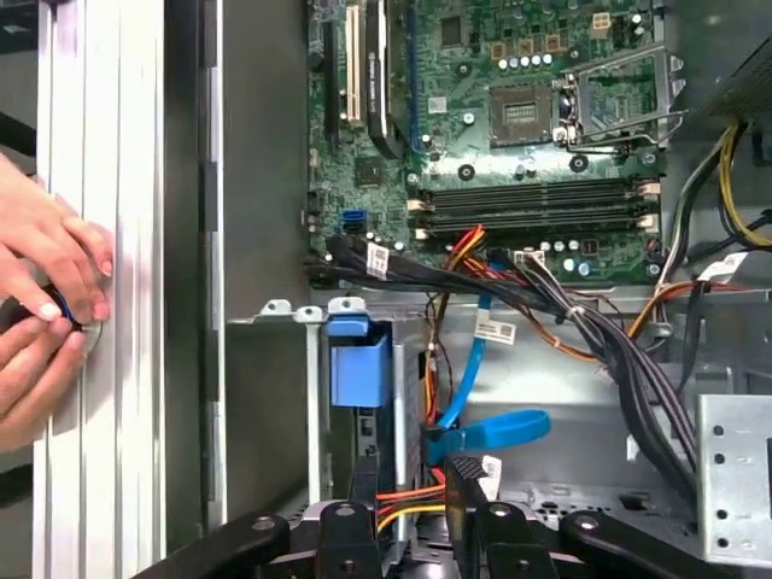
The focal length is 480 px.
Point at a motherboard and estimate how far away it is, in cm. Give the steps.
Position in the image: (515, 117)
Edges: (309, 138), (664, 143)
Span in the image = √((664 − 309)² + (143 − 138)²) = 355 px
True span ≈ 24.9 cm
Depth = focal length × true span ÷ span in the image = 480 × 24.9 ÷ 355 = 33.7 cm
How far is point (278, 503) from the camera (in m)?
0.296
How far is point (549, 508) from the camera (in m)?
0.315
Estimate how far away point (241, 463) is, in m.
0.253
